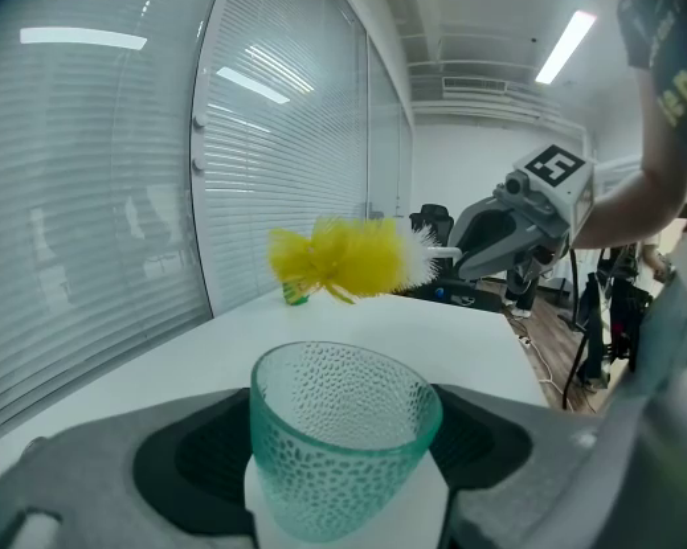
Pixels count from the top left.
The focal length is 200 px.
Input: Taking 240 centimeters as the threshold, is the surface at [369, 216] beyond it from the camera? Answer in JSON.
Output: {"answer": false}
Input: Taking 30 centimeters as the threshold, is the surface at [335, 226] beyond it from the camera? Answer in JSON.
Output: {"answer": false}
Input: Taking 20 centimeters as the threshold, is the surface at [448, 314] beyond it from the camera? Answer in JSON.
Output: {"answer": true}
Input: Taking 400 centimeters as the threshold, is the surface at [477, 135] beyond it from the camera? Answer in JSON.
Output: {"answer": false}
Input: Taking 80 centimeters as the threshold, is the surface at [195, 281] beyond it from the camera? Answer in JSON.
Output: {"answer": false}
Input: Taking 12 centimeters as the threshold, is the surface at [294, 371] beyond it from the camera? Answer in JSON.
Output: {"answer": false}
